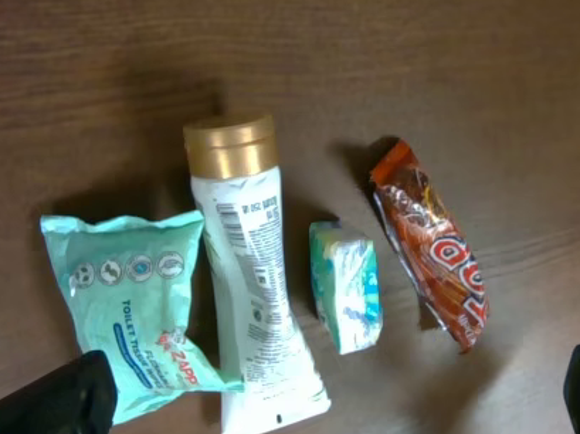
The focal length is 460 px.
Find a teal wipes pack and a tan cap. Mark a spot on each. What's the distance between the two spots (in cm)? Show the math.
Teal wipes pack: at (125, 258), depth ≈ 24.0 cm
Tan cap: at (230, 141), depth ≈ 23.5 cm
Difference across the image ≈ 8.3 cm
Depth difference = 24.0 - 23.5 = 0.5 cm
Total distance = √(difference across the image² + depth difference²) = √(8.3² + 0.5²) = 8.3 cm
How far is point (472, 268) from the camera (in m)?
0.348
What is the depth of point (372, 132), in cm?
32.1
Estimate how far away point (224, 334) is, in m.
0.286
